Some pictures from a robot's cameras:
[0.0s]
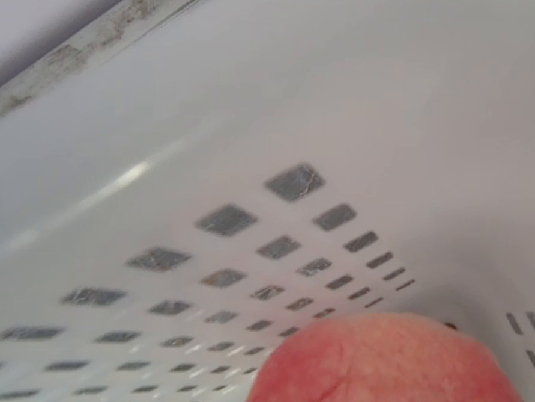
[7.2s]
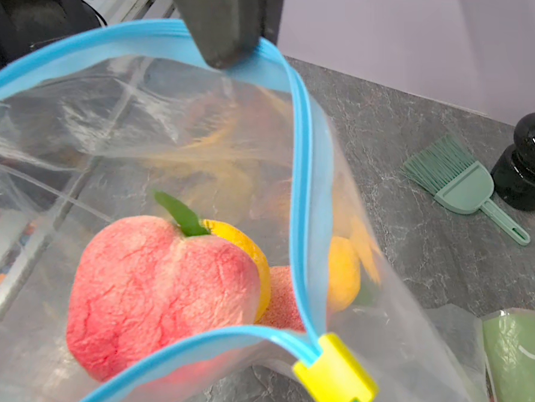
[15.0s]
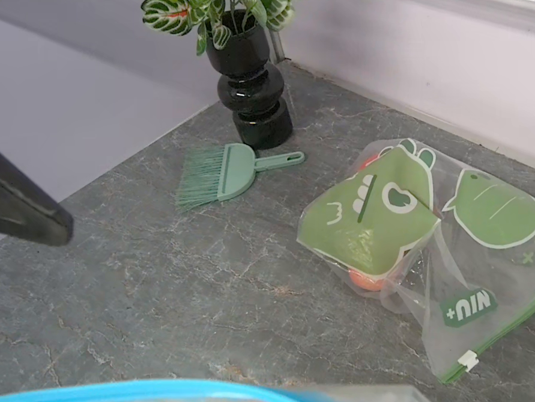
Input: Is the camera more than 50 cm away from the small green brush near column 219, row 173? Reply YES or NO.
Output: YES
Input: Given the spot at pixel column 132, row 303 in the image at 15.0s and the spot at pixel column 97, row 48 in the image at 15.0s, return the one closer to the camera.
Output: spot at pixel column 132, row 303 in the image at 15.0s
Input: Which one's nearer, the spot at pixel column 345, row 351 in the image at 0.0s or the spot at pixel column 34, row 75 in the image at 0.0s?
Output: spot at pixel column 345, row 351 in the image at 0.0s
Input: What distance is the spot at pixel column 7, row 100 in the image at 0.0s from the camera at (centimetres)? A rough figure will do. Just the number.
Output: 20
